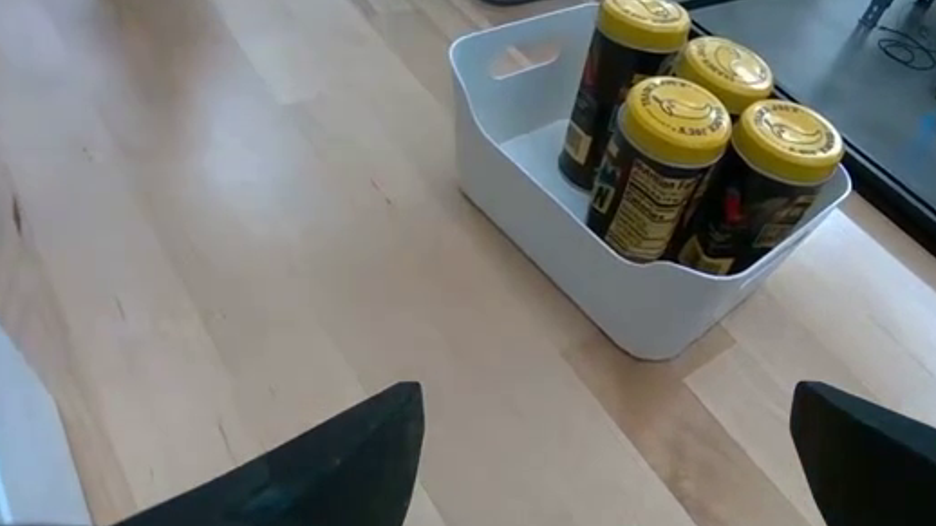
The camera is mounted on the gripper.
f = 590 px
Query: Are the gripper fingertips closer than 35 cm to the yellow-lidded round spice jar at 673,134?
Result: Yes
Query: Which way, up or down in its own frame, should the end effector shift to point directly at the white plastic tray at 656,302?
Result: down
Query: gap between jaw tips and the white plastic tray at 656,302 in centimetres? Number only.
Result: 16.6
